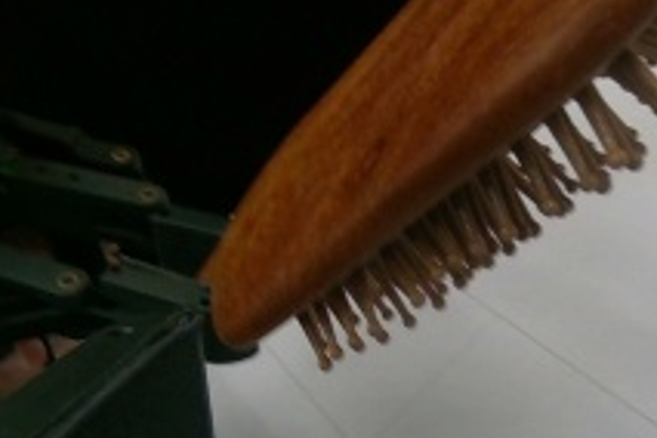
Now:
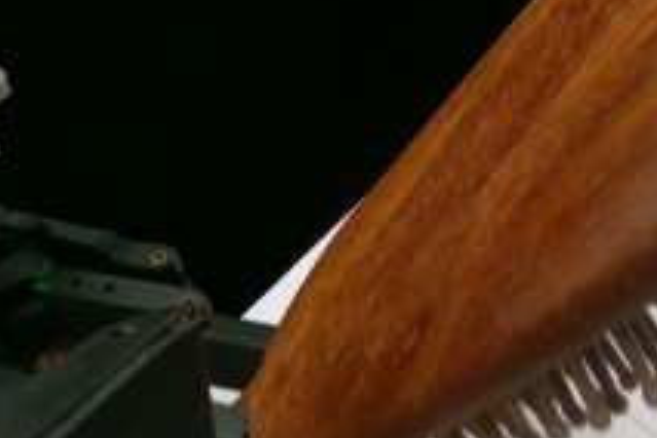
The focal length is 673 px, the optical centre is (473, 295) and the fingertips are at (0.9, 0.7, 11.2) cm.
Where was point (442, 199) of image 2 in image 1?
[399, 61]
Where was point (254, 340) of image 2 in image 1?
[212, 228]
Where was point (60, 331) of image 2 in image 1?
[23, 218]
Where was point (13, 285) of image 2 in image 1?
out of view
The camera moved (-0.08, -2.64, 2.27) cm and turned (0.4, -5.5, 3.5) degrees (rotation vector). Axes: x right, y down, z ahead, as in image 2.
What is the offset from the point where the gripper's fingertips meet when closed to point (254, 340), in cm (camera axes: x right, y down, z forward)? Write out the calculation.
Match in image 1: (212, 228)
Lens distortion: small
Corrected for the turn = (212, 228) rotated by (-0.4, 5.5, -3.5) degrees = (281, 248)
Parallax in y = 248 - 340 = -92 px
Pixels from centre = 248 - 295 = -47 px
Depth = (focal length × move down - pixels from centre × move ahead) / parallax = (673 × (-2.64) - (-47) × 2.27) / (-92) = (-1776.72 - (-106.69)) / (-92) = -1670.03 / (-92) = 18.2 cm
Right of the camera = (x - centre x) × depth / focal length = (254 - 473) × 18.2 / 673 = -5.9 cm
Down from the camera = (y - centre y) × depth / focal length = (340 - 295) × 18.2 / 673 = 1.2 cm
From the fingertips = (right, down, depth) - fingertips = (-5.9, 1.2, 18.2) - (0.9, 0.7, 11.2) = (-6.8, 0.5, 7.0) cm
Between the fingers? no
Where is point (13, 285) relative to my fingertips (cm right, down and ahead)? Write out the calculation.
Match in image 1: out of view, so can't triangulate
Depth ≈ 18.0 cm
Right of the camera = (x - centre x) × depth / focal length = (13 - 473) × 18.0 / 673 = -12.3 cm
Down from the camera = (y - centre y) × depth / focal length = (285 - 295) × 18.0 / 673 = -0.3 cm
From the fingertips = (right, down, depth) - fingertips = (-12.3, -0.3, 18.0) - (0.9, 0.7, 11.2) = (-13.2, -1.0, 6.8) cm
Between the fingers? no
